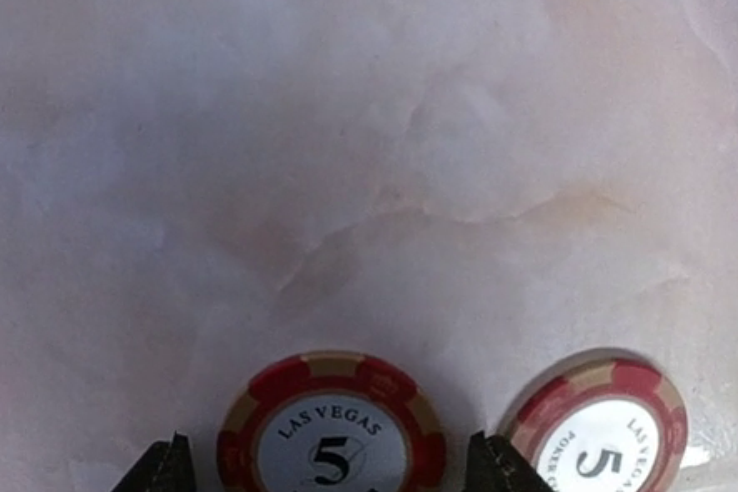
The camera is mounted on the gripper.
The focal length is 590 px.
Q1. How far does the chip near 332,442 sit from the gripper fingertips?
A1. 0.2 inches

